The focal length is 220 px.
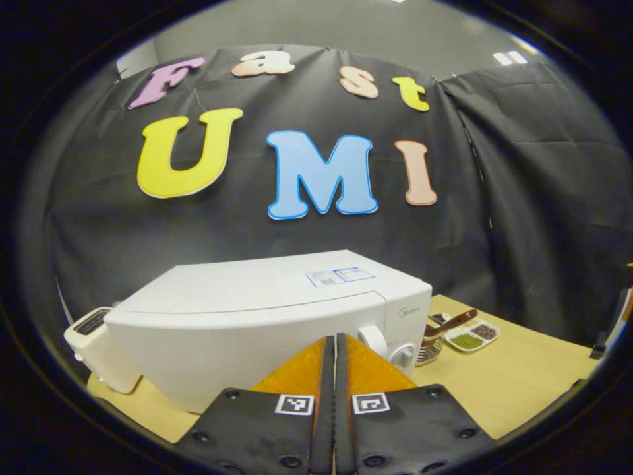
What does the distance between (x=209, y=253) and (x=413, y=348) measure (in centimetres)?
55.5

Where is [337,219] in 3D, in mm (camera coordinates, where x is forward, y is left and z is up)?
(666, -68, 66)

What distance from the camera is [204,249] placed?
1.779 ft

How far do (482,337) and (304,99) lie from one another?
1031 millimetres

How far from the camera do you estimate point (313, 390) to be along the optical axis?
0.076 m

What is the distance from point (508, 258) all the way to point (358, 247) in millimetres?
771

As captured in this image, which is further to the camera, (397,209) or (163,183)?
(397,209)

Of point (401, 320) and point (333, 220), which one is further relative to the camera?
point (333, 220)

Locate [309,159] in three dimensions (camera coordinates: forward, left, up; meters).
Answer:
(0.626, 0.025, 0.278)

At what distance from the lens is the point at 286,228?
0.620 m

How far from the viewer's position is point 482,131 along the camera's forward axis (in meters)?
0.736

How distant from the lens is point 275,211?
0.606m

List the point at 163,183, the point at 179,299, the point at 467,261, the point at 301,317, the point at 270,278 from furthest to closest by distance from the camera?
1. the point at 467,261
2. the point at 163,183
3. the point at 270,278
4. the point at 179,299
5. the point at 301,317

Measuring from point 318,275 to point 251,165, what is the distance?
1.466ft

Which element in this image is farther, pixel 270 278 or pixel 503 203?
pixel 503 203

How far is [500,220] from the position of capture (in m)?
0.727

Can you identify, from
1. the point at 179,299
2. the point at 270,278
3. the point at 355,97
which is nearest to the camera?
the point at 179,299

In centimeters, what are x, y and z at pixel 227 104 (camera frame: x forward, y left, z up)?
(53.2, 31.3, 51.0)

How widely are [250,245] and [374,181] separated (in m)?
0.479

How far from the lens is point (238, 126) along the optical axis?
0.551m

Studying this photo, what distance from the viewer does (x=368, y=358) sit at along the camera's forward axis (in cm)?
10.5

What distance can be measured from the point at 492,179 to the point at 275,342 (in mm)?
1156

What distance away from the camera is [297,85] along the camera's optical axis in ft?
1.964
